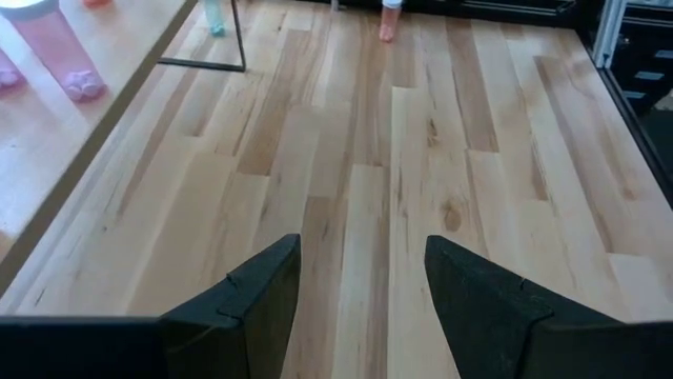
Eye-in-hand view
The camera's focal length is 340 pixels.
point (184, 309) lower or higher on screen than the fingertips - lower
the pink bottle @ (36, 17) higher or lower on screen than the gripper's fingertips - higher
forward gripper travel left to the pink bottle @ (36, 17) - 3.9 in
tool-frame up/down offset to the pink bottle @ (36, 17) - 3.2 in up
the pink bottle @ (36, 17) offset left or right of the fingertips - 6.6 in left
